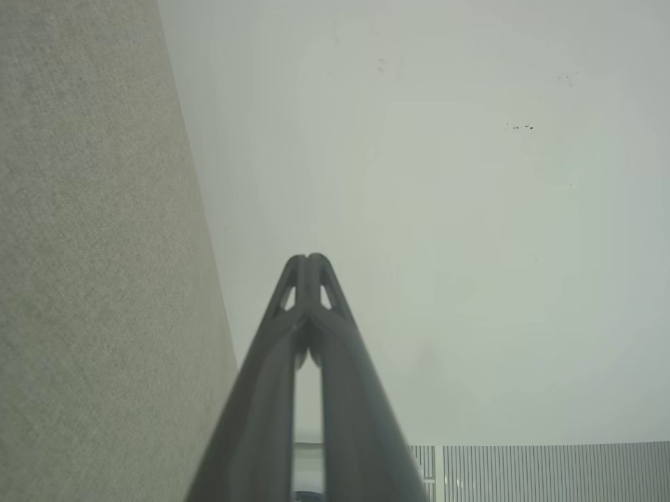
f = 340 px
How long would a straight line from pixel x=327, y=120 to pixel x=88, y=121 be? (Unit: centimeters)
approx 43 centimeters
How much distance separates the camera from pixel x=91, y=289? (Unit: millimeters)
That's 192 millimeters.
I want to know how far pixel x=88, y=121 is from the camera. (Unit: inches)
The depth is 7 inches.
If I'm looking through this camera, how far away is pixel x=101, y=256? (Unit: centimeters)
About 20 centimeters.
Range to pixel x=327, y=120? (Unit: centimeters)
The depth is 56 centimeters.
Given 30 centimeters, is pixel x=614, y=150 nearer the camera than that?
No.
